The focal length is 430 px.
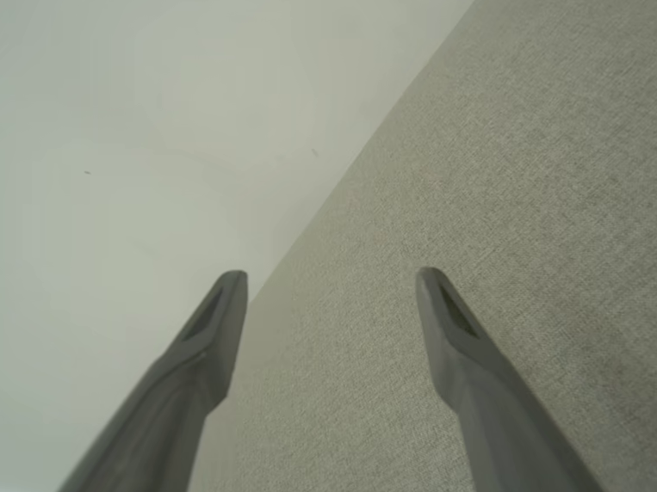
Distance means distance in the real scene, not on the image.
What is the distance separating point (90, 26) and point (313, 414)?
1.667 ft

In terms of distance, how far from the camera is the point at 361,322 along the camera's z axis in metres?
0.26

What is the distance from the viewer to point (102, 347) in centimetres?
77.2

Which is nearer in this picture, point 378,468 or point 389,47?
point 378,468

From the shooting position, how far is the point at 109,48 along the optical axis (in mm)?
516

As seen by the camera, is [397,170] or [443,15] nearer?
[397,170]

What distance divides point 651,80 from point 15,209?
0.74 meters

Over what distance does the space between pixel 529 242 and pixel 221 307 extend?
0.14 m

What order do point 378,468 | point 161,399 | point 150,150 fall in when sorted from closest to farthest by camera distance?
point 161,399
point 378,468
point 150,150

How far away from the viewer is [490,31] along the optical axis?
293 millimetres

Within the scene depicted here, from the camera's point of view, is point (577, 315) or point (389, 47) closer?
point (577, 315)

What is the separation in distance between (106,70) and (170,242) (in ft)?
0.81

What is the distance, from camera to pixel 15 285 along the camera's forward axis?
0.69 metres

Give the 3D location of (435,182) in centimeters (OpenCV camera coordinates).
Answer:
(6.6, -3.9, 25.8)

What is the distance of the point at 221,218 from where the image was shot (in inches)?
25.19

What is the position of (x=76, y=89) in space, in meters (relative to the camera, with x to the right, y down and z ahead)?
(-0.311, -0.195, 0.539)

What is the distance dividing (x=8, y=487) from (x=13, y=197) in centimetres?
85.4

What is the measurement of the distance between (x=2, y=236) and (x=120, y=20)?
0.38 metres

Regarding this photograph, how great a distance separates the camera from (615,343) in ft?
0.43

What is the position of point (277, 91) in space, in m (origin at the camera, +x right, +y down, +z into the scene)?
(-0.063, -0.196, 0.547)

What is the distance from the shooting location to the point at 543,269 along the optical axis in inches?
6.53

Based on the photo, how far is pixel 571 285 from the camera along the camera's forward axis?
153 millimetres

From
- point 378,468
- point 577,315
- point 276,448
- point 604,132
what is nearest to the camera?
point 577,315
